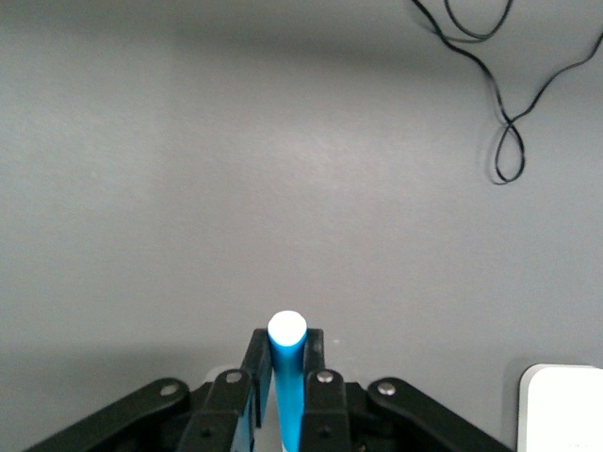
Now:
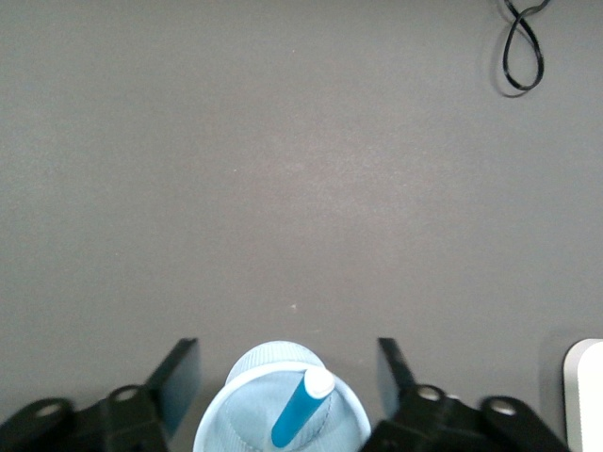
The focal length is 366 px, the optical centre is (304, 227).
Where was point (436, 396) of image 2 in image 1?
on the gripper
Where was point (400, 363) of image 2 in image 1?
on the gripper
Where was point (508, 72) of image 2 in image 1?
[497, 165]
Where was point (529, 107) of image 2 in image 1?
[510, 193]
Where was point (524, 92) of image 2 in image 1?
[508, 182]
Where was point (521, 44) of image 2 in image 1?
[510, 143]
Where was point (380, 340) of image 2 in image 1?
on the gripper
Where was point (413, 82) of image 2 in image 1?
[426, 169]
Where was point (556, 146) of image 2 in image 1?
[525, 224]
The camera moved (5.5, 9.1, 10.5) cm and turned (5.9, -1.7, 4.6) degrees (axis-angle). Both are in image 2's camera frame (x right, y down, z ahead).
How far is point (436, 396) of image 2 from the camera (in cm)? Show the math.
Match in image 1: it moves with the camera, so can't triangulate
Estimated depth ≈ 10.6 cm
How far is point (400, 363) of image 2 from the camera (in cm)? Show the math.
Match in image 1: it moves with the camera, so can't triangulate
Estimated depth ≈ 13.0 cm
